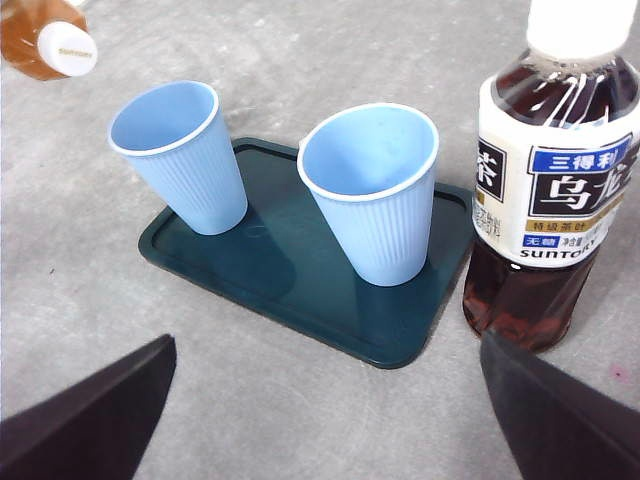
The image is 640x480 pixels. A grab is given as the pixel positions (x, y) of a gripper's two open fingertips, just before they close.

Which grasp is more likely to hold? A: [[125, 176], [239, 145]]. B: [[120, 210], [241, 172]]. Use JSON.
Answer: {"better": "A", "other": "slips"}

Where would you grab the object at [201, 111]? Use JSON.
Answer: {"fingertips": [[125, 167], [234, 121]]}

